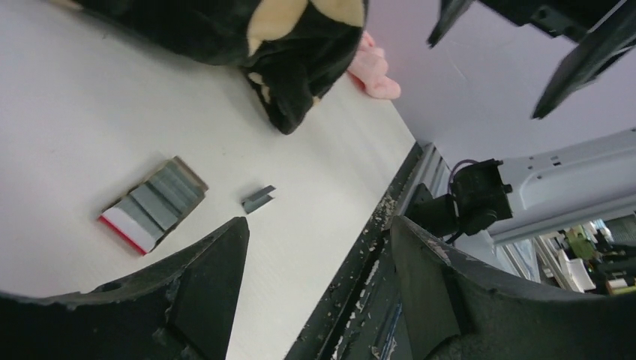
gripper to the staples: go left or go right? Answer: Left.
What's the forward offset of the staples from the fingertips along the tool axis? Answer: 104mm.
